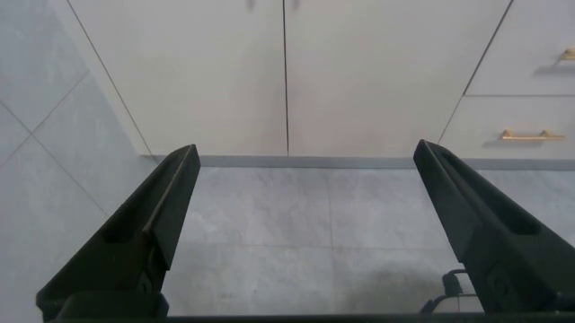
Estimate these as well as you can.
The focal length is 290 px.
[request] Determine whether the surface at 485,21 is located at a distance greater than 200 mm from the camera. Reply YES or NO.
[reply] YES
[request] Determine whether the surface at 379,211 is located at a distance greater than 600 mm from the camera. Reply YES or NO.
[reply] YES
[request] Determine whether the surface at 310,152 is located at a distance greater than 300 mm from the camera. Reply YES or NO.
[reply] YES
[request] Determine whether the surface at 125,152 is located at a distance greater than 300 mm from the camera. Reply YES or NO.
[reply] YES
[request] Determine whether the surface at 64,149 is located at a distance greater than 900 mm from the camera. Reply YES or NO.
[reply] NO
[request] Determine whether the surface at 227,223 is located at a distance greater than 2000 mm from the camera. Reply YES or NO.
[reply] NO
